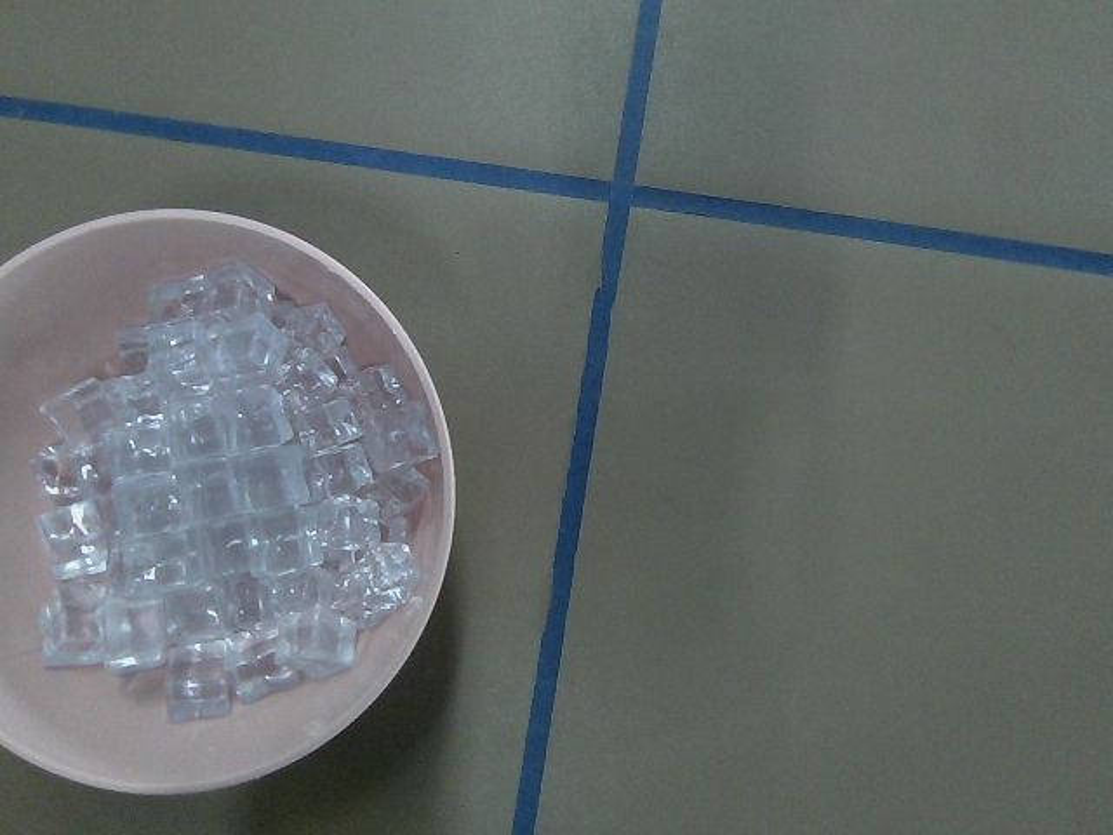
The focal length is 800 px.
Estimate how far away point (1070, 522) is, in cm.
36.8
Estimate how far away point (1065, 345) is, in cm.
37.1
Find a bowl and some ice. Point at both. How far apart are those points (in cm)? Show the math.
Bowl: pixel (87, 722), depth: about 29.9 cm
Ice: pixel (199, 694), depth: about 31.7 cm
Gap in the image plane: about 3.4 cm
Depth gap = 31.7 - 29.9 = 1.8 cm
Distance = sqrt(gap in the image plane^2 + depth gap^2) = sqrt(3.4^2 + 1.8^2) = 3.8 cm
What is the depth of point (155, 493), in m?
0.318
